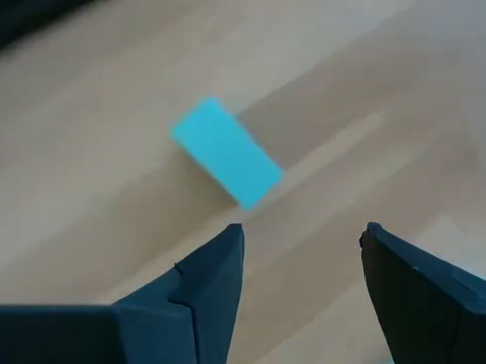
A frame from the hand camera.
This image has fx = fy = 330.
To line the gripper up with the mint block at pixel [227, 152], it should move 3.4 cm to the left and 0.9 cm up.
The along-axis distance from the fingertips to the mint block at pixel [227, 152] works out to 8.7 cm.
